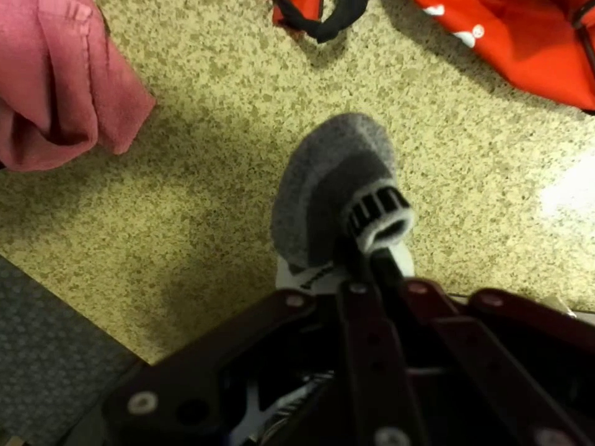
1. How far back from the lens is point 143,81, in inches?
About 16.7 inches.
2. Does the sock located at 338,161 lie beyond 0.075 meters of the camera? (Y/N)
Y.
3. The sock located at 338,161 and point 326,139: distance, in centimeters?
About 0.9 centimeters.
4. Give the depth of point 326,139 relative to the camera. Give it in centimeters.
About 15.6 centimeters.
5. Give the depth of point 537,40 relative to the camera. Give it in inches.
About 14.1 inches.
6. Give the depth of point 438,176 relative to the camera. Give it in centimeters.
About 45.5 centimeters.
